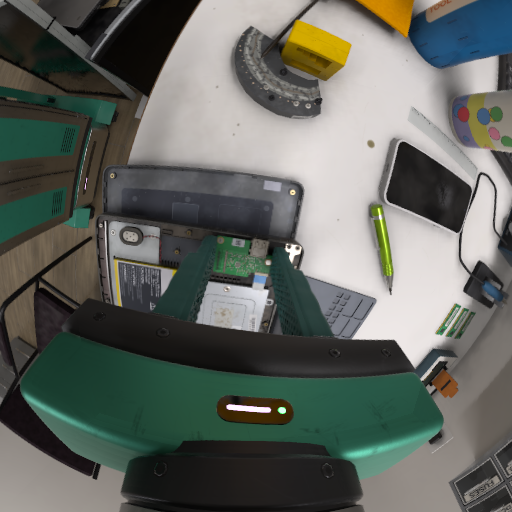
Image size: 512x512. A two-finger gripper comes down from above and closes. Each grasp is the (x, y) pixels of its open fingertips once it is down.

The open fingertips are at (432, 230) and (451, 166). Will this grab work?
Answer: Yes

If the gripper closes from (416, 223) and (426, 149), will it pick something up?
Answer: Yes

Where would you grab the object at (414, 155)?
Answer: [[421, 225], [440, 158]]

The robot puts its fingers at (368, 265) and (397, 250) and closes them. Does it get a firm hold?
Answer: Yes

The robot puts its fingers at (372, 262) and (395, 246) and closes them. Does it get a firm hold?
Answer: Yes

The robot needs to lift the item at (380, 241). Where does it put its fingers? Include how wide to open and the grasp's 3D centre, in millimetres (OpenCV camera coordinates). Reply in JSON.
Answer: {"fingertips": [[369, 260], [395, 247]], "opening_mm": 38, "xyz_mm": [147, -3, 242]}

